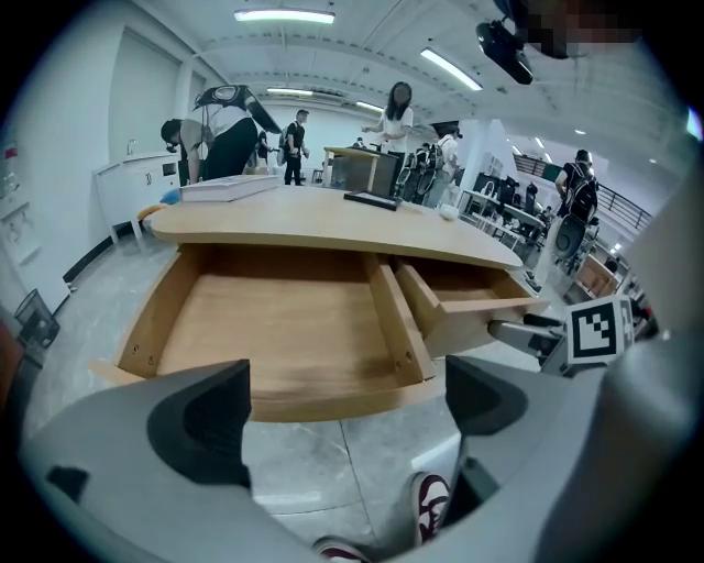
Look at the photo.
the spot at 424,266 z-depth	0.40 m
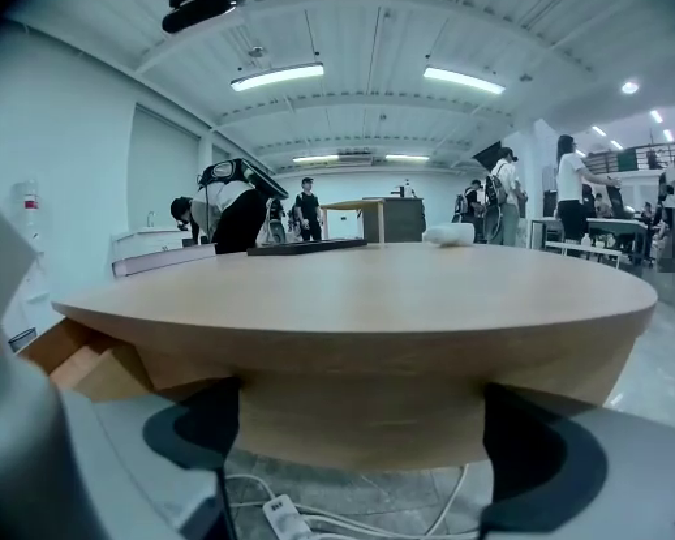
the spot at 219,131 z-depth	3.19 m
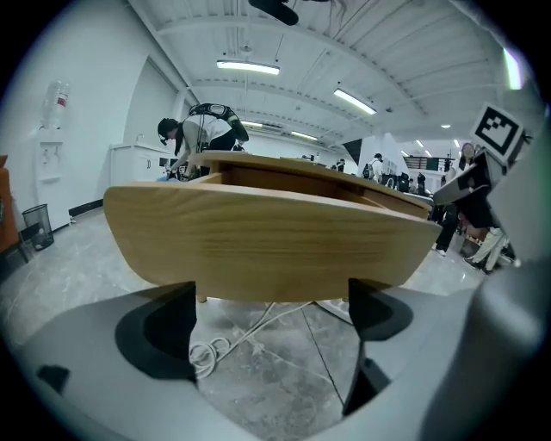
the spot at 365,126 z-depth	3.25 m
